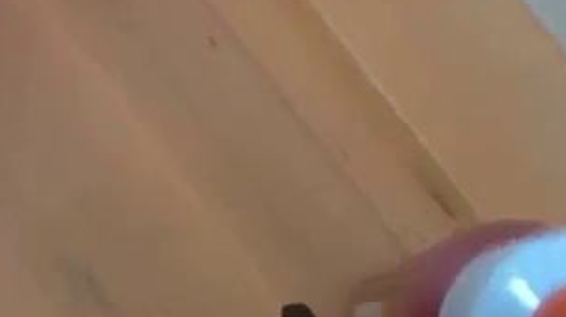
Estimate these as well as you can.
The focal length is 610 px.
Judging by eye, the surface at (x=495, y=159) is 0.165 m from the camera.
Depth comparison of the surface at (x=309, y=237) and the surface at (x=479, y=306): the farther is the surface at (x=309, y=237).
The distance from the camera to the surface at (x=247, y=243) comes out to 0.160 m.
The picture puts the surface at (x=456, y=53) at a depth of 0.174 m.
